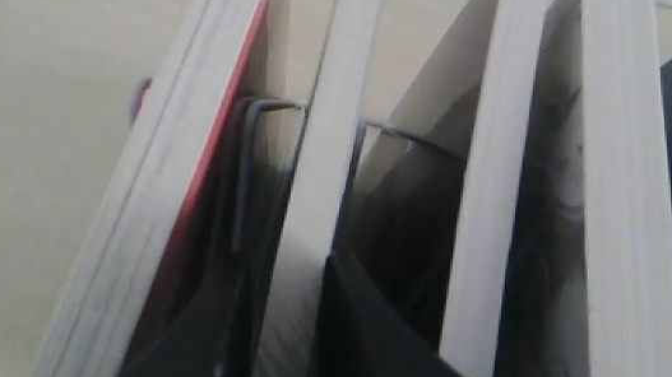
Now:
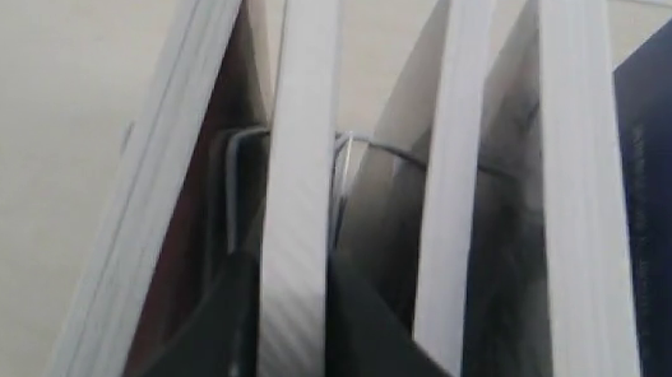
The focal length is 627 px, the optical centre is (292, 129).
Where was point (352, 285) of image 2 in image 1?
on the gripper
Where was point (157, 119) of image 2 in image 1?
[175, 83]
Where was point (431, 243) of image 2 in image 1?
[470, 241]
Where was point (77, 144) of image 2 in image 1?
[72, 109]
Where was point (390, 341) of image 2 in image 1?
on the gripper
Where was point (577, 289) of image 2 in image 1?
[631, 303]
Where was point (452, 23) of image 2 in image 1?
[502, 3]
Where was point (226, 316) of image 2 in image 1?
on the gripper
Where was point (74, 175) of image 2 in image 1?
[68, 140]
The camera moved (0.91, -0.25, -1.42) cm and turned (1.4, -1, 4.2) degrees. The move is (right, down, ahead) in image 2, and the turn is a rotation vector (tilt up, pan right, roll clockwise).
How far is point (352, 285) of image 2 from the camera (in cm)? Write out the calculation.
Match in image 1: it moves with the camera, so can't triangulate
Depth by eye ≈ 10.2 cm
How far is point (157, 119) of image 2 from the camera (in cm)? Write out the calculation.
Match in image 1: (175, 83)
Lens distortion: small
With the camera's turn undone = (175, 83) rotated by (-1.4, 1, -4.2) degrees = (184, 107)
Parallax in x = 184 − 157 = 27 px
Pixels from centre = 184 − 292 = -108 px
Depth = (focal length × move right − pixels from centre × move ahead) ÷ parallax = (627 × 0.91 − (-108) × (-1.42)) ÷ 27 = (570.57 − 153.36) ÷ 27 = 417.21 ÷ 27 = 15.5 cm
